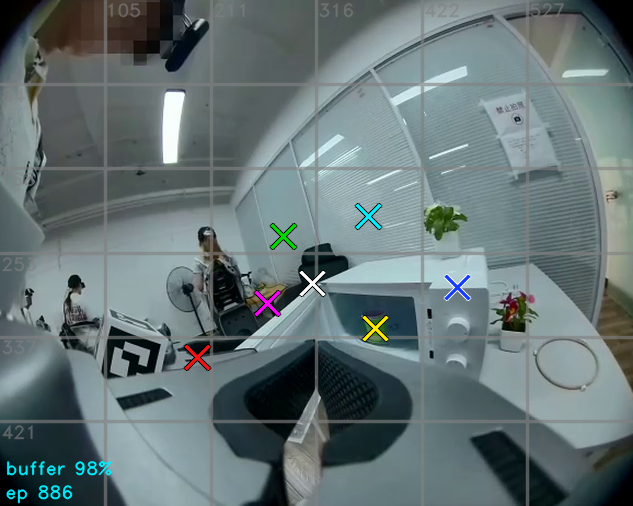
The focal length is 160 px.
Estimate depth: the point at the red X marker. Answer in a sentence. The point at the red X marker is at a depth of 15 centimetres.
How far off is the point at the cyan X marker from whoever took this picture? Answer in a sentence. The camera is separated from the point at the cyan X marker by 129 centimetres.
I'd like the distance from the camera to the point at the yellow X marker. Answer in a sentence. In this image, the depth of the point at the yellow X marker is roughly 44 centimetres.
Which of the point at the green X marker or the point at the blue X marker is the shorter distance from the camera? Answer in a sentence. Of the point at the blue X marker and the point at the green X marker, the one nearer the lens is the point at the blue X marker.
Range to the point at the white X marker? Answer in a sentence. The camera sees the point at the white X marker at a depth of 161 centimetres.
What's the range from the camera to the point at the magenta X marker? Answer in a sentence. The distance from the camera to the point at the magenta X marker is 271 centimetres.
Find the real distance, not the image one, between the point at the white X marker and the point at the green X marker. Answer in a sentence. Going straight from the point at the white X marker to the point at the green X marker covers 89 centimetres.
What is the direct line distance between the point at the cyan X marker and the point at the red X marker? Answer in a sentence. Taking depth into account, the point at the cyan X marker and the point at the red X marker are 134 centimetres apart.
